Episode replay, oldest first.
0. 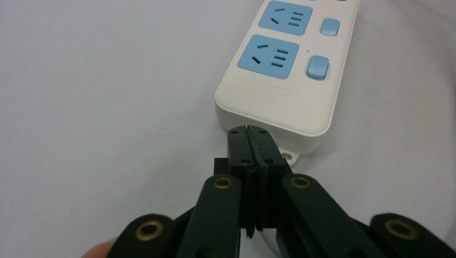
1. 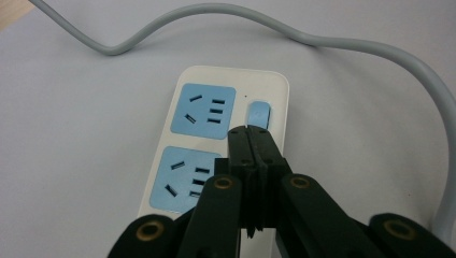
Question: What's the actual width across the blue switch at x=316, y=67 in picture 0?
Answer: 0.5 in.

